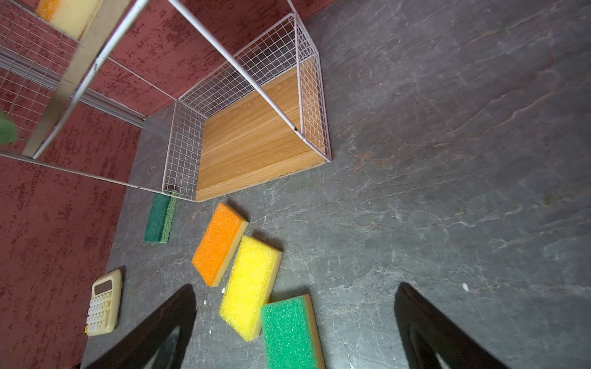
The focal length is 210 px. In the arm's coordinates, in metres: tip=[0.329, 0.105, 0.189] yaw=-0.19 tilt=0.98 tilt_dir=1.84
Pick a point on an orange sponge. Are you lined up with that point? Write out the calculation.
Orange sponge: at (219, 242)
Spot straight below the gripper: (377, 278)
Gap right in the picture ≈ -0.246 m
Gap up in the picture ≈ 0.049 m
Picture right, in the arm's axes = (cos(yaw), sin(yaw)) = (cos(-0.19), sin(-0.19)) = (0.982, -0.189)
Picture up, in the arm's axes = (-sin(yaw), cos(yaw)) = (0.189, 0.982)
Move = gap right * picture right + gap up * picture up = -0.246 * (0.982, -0.189) + 0.049 * (0.189, 0.982) = (-0.232, 0.095) m
New position = tip + move = (0.329, 0.105) + (-0.232, 0.095) = (0.097, 0.200) m
Distance to move = sqrt((-0.232)^2 + 0.095^2) = 0.251 m
Lined up (within 0.02 m)? 0.251 >= 0.02, so no
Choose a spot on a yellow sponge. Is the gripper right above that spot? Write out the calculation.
Yellow sponge: at (249, 284)
Spot straight below the gripper: (377, 278)
Gap right in the picture ≈ -0.173 m
Gap up in the picture ≈ -0.010 m
Picture right, in the arm's axes = (cos(yaw), sin(yaw)) = (cos(-0.19), sin(-0.19)) = (0.982, -0.189)
Picture up, in the arm's axes = (-sin(yaw), cos(yaw)) = (0.189, 0.982)
Move = gap right * picture right + gap up * picture up = -0.173 * (0.982, -0.189) + (-0.010) * (0.189, 0.982) = (-0.172, 0.023) m
New position = tip + move = (0.329, 0.105) + (-0.172, 0.023) = (0.157, 0.128) m
Distance to move = sqrt((-0.172)^2 + 0.023^2) = 0.174 m
Lined up (within 0.02 m)? 0.174 >= 0.02, so no
